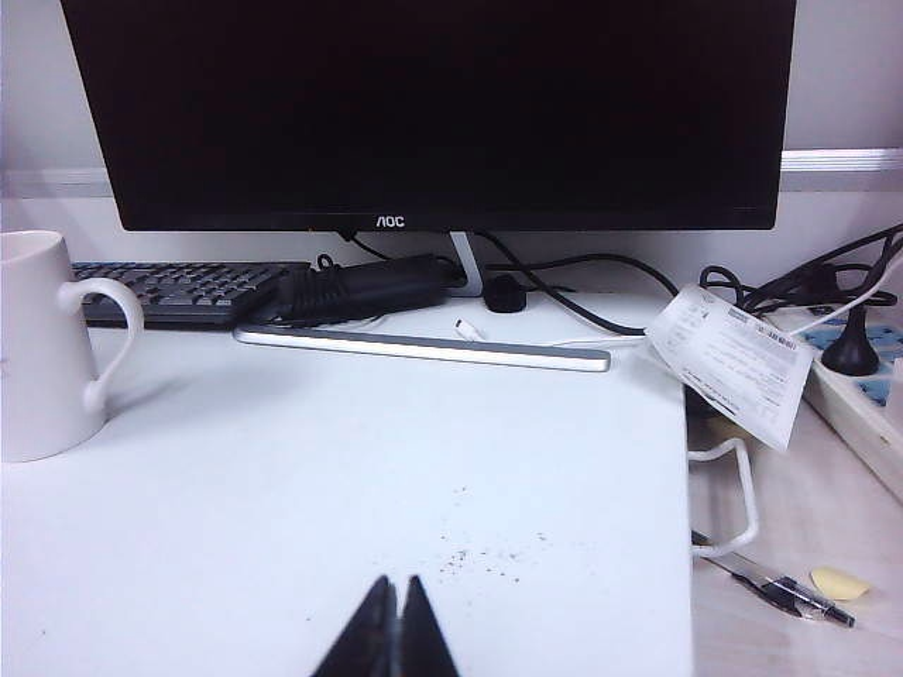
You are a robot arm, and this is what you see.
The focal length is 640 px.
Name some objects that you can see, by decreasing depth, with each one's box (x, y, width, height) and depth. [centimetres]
black cable: [698, 265, 47, 41], 58.4 cm
black keyboard: [72, 262, 236, 67], 57.6 cm
black cable: [741, 224, 162, 91], 57.2 cm
black power adapter: [277, 255, 170, 72], 55.1 cm
black computer monitor: [62, 0, 732, 231], 51.8 cm
white USB cable: [454, 319, 191, 28], 51.5 cm
black cable: [749, 238, 154, 77], 51.5 cm
silver metal bar: [233, 324, 378, 48], 45.1 cm
white paper sheet: [646, 285, 167, 165], 43.4 cm
white plastic handle: [689, 439, 70, 118], 39.3 cm
white mug: [0, 231, 143, 230], 38.6 cm
white plastic handle: [58, 278, 86, 135], 37.8 cm
yellow plastic piece: [810, 567, 61, 34], 34.0 cm
black pen: [691, 532, 164, 96], 33.8 cm

